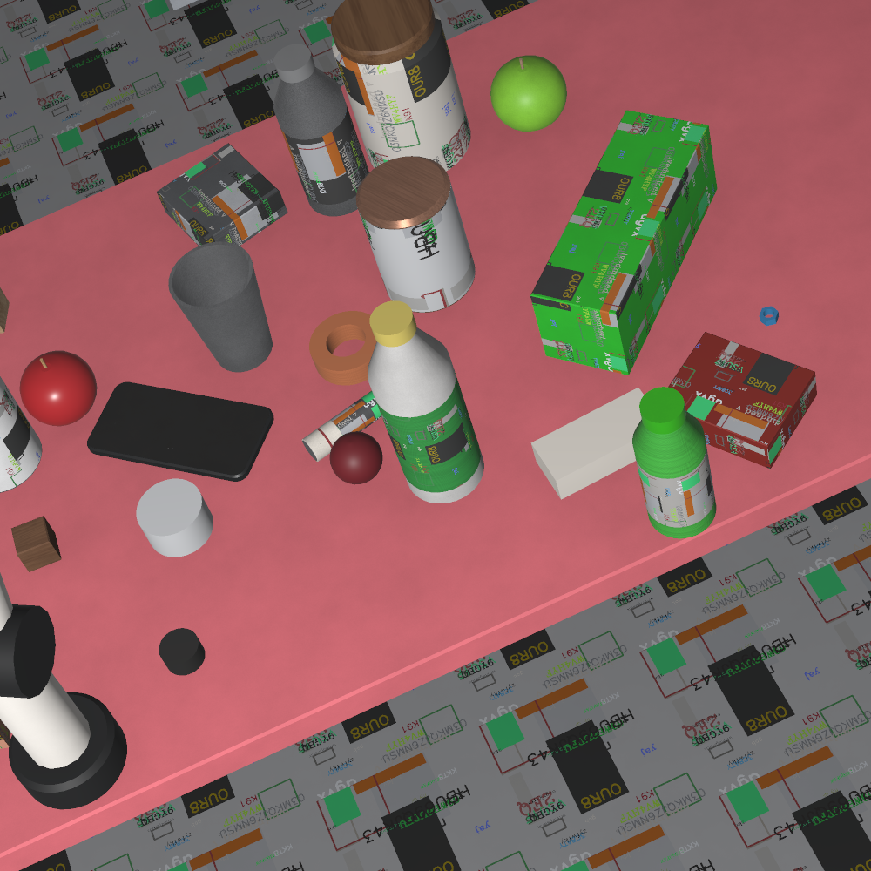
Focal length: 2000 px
the nut at (767, 312) depth from viewpoint:
1.52 meters.
real distance the jar at (400, 80) to the box at (222, 199):
0.20 meters.
further back: the box at (222, 199) or the bottle at (673, 465):
The box.
Euclidean distance the nut at (767, 312) to the bottle at (673, 465):
0.22 meters.
the point at (850, 741) vs the jar at (400, 80) farther:
The point at (850, 741).
estimated depth of the point at (221, 156):
1.71 meters.
the point at (685, 294) depth value:
1.55 meters.
